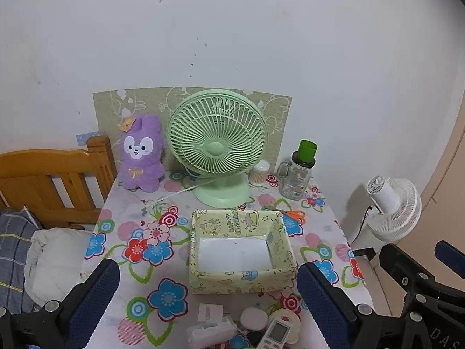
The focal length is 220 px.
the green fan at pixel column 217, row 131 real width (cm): 21.2
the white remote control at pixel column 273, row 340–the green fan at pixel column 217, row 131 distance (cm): 41.1
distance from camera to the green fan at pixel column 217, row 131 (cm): 40.2
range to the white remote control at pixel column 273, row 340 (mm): 318
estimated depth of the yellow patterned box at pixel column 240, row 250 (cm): 49.3
